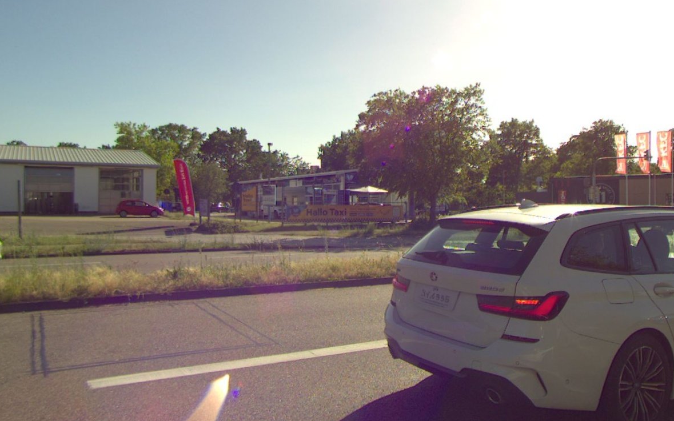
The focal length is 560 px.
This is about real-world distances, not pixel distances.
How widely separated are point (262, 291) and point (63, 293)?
2757 mm

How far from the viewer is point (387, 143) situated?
30600 mm

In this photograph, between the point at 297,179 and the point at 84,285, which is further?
the point at 297,179

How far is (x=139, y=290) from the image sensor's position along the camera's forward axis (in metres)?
8.15

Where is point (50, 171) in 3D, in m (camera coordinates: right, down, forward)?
(-25.82, -3.41, 51.71)

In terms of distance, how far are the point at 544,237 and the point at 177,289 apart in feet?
20.4

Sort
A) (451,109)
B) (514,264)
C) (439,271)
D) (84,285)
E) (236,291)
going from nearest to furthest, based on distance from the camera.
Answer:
(514,264), (439,271), (84,285), (236,291), (451,109)

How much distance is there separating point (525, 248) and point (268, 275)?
254 inches

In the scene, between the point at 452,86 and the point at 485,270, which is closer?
the point at 485,270

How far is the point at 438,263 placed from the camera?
3775 millimetres

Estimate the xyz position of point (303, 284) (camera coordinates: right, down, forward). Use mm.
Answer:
(-538, 1174, 9333)

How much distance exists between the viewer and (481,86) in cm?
3283

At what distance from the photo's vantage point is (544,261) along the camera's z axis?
345 cm

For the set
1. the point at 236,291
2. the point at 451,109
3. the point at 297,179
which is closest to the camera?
the point at 236,291

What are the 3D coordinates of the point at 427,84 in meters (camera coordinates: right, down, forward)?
(5.32, -7.08, 32.46)

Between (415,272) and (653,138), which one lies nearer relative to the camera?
(415,272)

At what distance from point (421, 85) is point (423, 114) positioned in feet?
6.40

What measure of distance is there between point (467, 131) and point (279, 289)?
87.3ft

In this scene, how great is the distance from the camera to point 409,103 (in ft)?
115

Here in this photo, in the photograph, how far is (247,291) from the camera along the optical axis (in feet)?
28.9

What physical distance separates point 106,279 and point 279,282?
2578 millimetres

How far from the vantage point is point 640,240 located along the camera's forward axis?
3898 millimetres

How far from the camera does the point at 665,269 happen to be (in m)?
3.87
